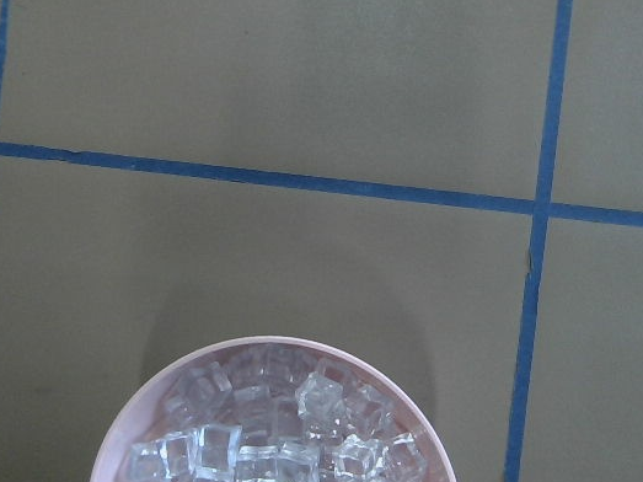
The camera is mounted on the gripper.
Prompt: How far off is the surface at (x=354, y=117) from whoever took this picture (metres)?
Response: About 0.403 metres.

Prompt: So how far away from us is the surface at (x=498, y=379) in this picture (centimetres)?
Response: Approximately 39.4 centimetres.

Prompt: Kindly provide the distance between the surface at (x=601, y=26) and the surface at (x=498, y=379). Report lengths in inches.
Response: I get 10.0 inches.

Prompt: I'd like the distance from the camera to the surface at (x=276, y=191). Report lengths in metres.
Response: Maybe 0.404 metres.

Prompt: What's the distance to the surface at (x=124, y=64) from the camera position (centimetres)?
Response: I'd estimate 41.1 centimetres.

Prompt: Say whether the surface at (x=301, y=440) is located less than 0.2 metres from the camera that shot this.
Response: no

